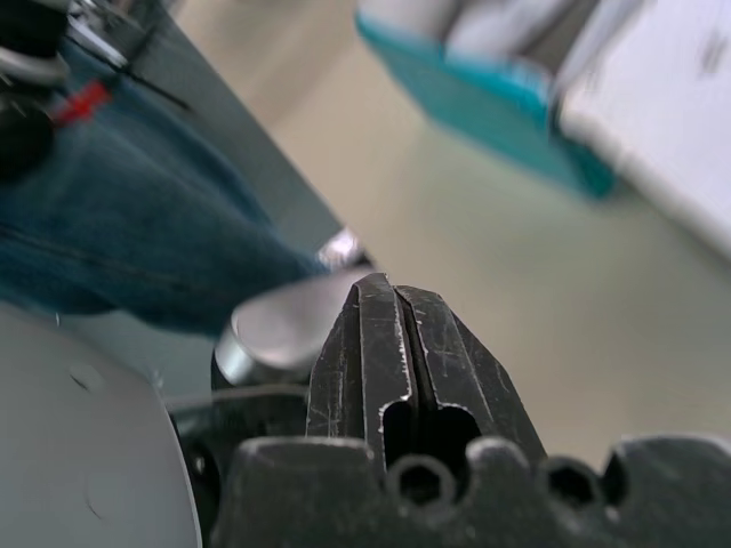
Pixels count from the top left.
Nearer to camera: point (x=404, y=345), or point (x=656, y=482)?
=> point (x=656, y=482)
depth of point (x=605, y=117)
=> approximately 15.2 cm
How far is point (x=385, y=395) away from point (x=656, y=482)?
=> approximately 3.1 cm
